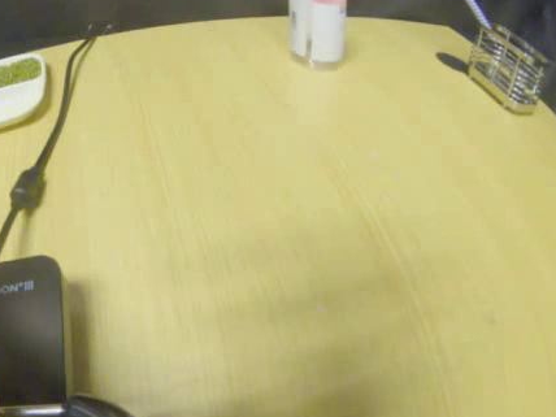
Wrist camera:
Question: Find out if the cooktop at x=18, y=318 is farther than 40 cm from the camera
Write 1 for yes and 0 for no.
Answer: 0

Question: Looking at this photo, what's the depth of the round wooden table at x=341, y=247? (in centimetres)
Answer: 29.1 cm

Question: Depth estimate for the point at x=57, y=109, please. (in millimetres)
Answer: 365 mm

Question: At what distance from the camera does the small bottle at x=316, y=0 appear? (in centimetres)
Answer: 39.2 cm

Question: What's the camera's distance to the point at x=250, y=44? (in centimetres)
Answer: 49.8 cm

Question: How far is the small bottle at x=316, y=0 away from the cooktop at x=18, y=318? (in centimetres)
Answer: 42.1 cm

